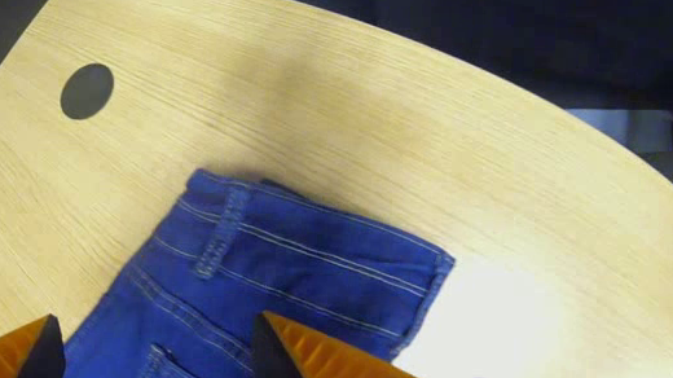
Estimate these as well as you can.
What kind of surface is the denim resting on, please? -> A pale wooden tabletop
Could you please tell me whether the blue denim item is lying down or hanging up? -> Lying down
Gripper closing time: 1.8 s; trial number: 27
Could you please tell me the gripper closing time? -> 1.8 s
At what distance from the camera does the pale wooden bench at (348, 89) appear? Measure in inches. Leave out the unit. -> 10.6
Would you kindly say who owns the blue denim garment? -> Can't tell from the photo
